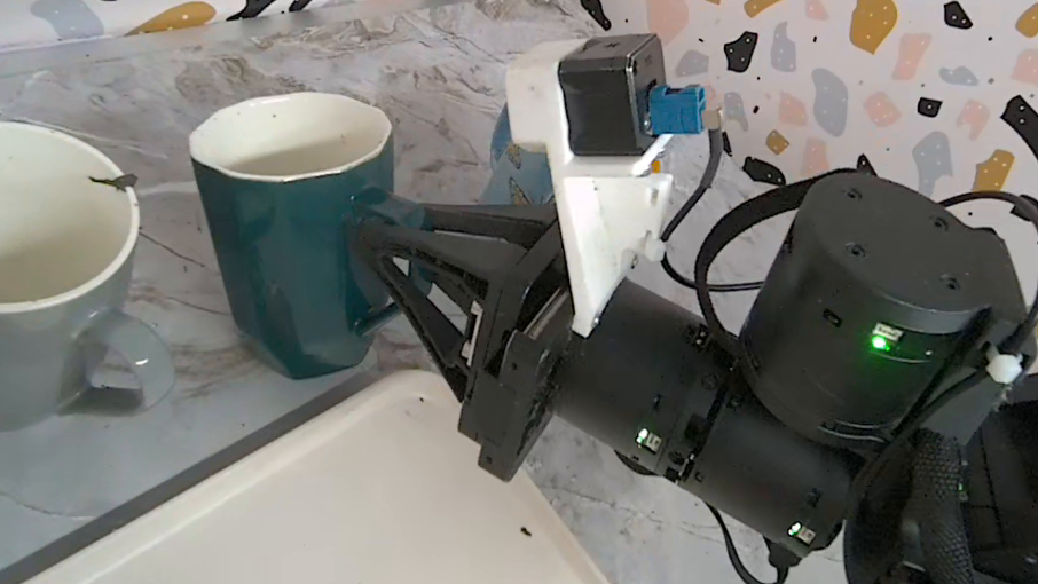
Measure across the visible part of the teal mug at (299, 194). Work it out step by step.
Physical size ≈ 12.5 cm
Opposite edges: (283, 95), (329, 373)
Apparent size = √((329 - 283)² + (373 - 95)²) = 282 px
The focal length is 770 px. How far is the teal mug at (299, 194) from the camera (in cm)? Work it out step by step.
Distance = focal length · physical size / apparent size = 770 · 12.5 / 282 = 34.1 cm
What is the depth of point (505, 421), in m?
0.272
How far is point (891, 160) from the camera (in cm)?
72.3
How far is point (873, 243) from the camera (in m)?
0.219
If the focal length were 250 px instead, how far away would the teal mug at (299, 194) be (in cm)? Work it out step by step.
Distance = focal length · physical size / apparent size = 250 · 12.5 / 282 = 11.1 cm
